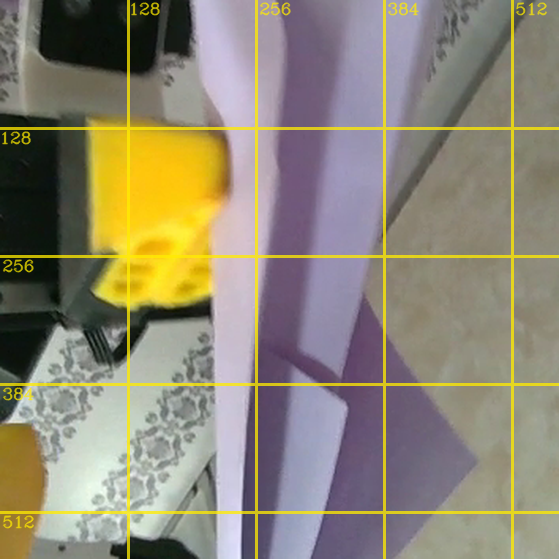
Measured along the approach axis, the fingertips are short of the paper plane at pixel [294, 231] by 37 millimetres.
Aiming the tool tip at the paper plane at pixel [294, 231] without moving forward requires 3 millimetres to the left and 19 millimetres up.
